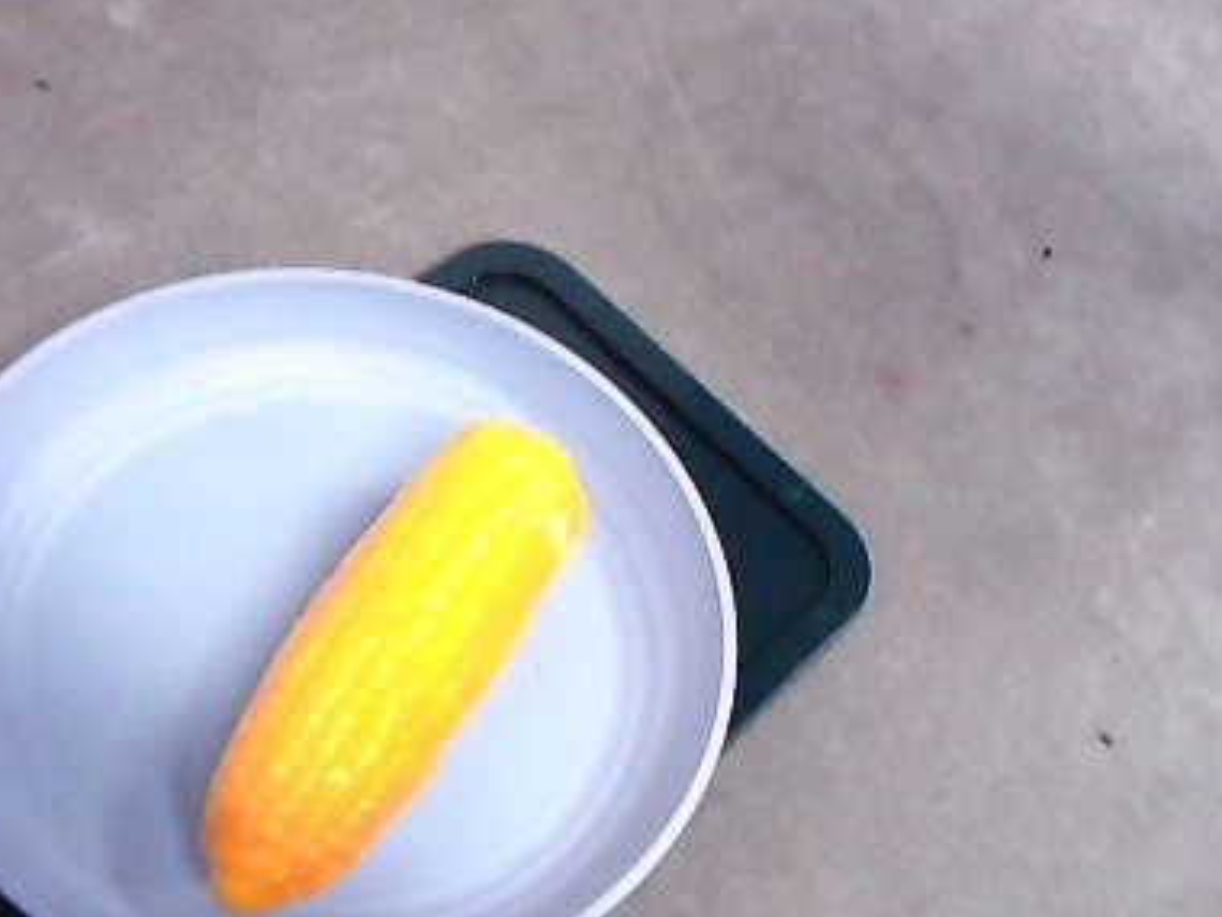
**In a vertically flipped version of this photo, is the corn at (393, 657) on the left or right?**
Left.

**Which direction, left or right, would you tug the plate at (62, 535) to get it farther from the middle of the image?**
Left.

